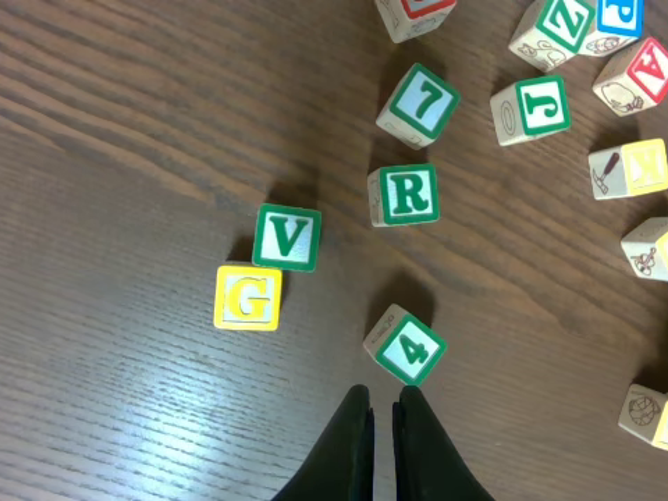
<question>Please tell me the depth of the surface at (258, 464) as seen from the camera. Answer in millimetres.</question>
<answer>Maybe 257 millimetres.</answer>
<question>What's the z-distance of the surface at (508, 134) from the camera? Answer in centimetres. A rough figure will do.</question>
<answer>About 25 centimetres.</answer>
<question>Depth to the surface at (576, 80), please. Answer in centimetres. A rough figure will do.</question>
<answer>Maybe 27 centimetres.</answer>
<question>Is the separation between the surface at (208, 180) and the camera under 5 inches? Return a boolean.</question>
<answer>False</answer>
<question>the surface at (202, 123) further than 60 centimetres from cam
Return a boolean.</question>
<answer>False</answer>
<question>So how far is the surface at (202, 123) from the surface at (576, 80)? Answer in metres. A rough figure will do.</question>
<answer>The distance is about 0.23 metres.</answer>
